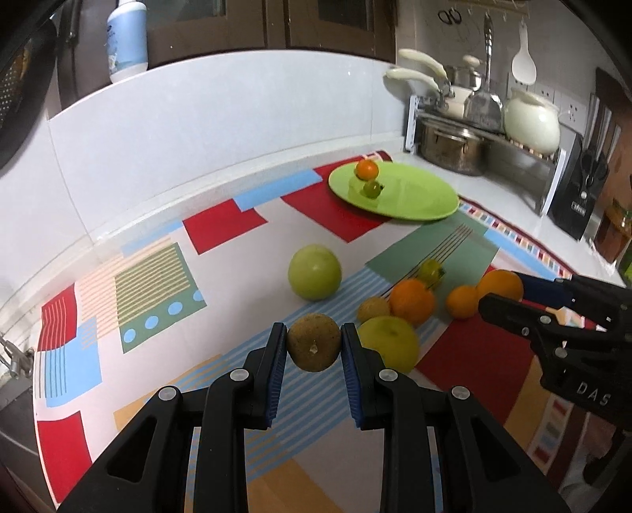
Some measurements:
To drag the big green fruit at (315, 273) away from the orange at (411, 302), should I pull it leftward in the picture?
yes
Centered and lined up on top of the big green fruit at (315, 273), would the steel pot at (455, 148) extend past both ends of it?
yes
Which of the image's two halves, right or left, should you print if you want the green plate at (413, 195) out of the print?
left
